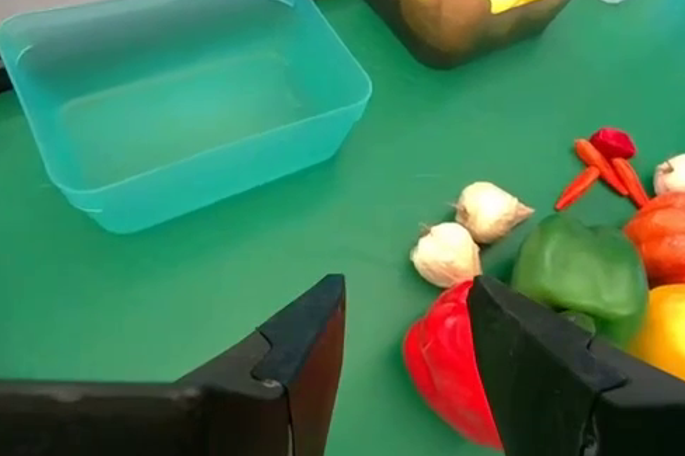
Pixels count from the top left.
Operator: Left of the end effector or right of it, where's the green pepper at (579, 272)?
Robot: right
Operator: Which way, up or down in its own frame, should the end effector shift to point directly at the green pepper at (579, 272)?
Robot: down
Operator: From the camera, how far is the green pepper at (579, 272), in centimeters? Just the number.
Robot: 25.6
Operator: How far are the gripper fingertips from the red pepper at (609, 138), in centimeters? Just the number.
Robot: 35.5
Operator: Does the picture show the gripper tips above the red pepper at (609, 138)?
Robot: no
